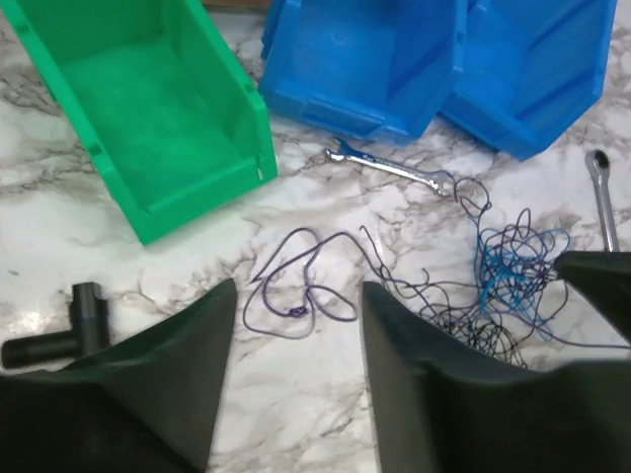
Question: camera to the point at x=470, y=48 distance pls
Report lengths in inches. Just the number.
Answer: 19.2

Question: Estimate the true distance between the point at x=470, y=48 and the point at x=395, y=65. Report lengths in inches. Just the number.
Answer: 5.5

Question: Can you tell how far the point at x=498, y=103 is from the camera, in inches? Just the number.
Answer: 19.0

Question: What's the depth of the point at x=77, y=237 in this frame, in inches? Just the number.
Answer: 11.8

Question: Of the point at x=598, y=117 and the point at x=257, y=371, which has the smaller depth?
Answer: point at x=257, y=371

Question: How much distance separates the camera from the point at x=405, y=404, in inches? Just the number.
Answer: 2.9

